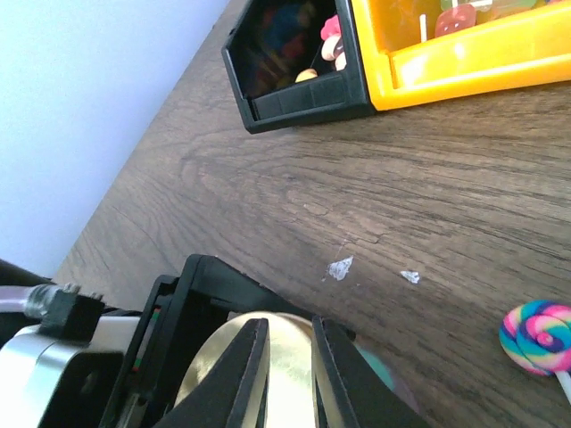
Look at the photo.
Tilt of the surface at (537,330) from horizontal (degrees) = 3
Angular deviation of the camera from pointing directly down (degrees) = 50
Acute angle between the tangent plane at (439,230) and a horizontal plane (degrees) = 0
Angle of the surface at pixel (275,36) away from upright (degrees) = 2
